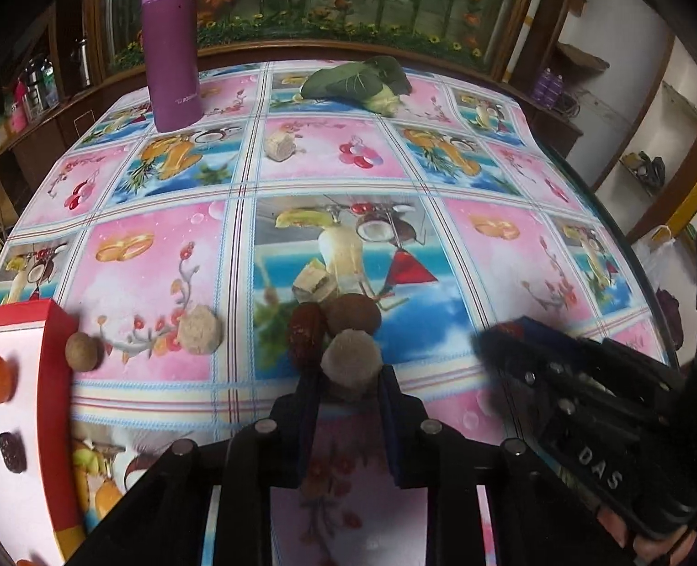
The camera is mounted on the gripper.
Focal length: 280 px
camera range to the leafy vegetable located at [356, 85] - 28.6 cm
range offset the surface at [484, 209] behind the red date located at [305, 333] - 10.0 cm
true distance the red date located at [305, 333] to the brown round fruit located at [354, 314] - 2.3 cm
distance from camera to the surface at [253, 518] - 4.1 cm
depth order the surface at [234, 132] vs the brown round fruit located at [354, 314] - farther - the surface at [234, 132]
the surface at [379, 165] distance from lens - 23.2 cm
